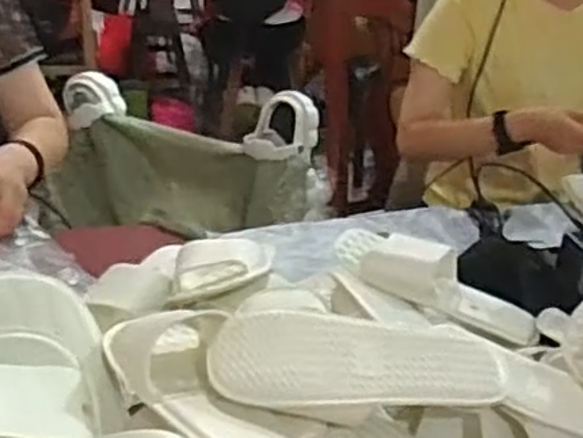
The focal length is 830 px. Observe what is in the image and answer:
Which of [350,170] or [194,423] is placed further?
[350,170]

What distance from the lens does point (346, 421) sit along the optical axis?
68.5 cm

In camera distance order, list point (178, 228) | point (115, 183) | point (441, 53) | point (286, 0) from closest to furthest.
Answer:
point (178, 228), point (441, 53), point (115, 183), point (286, 0)

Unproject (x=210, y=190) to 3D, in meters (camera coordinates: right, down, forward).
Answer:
(-0.134, -0.048, 1.392)

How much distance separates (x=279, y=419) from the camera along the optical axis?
684mm

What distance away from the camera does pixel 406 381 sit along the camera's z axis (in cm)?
68.5

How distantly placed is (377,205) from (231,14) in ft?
3.29

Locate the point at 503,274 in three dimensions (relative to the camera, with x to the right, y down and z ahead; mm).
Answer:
(259, 68, 994)

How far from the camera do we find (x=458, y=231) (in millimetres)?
1124

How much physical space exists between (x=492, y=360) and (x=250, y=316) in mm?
220

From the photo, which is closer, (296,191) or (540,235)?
(540,235)

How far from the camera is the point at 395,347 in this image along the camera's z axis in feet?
2.34

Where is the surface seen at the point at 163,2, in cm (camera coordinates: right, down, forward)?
(-40.4, -68.8, 263.9)

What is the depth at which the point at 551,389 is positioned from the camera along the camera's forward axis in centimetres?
71.3

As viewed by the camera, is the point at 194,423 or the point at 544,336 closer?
the point at 194,423

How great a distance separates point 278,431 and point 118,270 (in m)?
0.32

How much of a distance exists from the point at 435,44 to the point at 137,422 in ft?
2.69

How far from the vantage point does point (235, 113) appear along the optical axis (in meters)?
2.62

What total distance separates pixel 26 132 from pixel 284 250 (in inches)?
15.73

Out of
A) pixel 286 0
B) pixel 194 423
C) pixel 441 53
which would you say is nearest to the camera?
pixel 194 423

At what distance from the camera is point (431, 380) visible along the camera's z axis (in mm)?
688

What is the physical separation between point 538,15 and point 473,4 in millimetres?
102

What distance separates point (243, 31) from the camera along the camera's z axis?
240.9 cm
